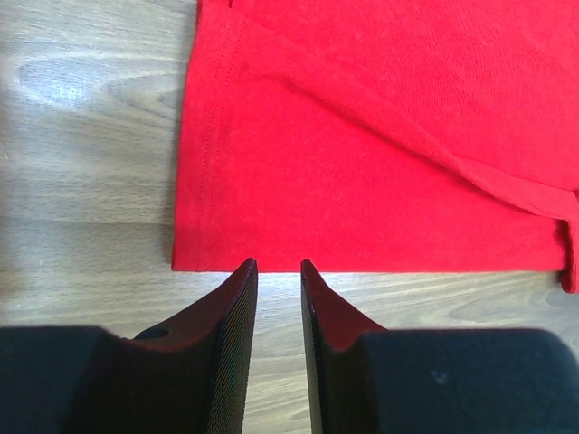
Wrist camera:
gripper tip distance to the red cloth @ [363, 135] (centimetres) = 13
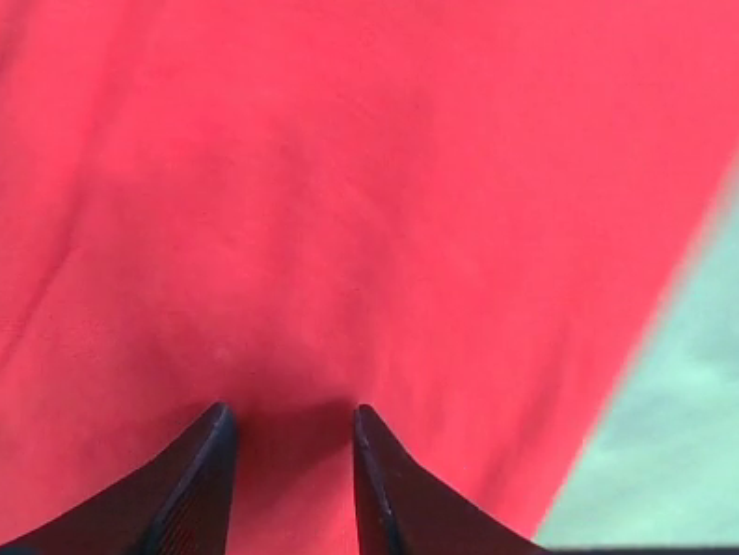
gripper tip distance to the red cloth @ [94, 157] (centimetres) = 6
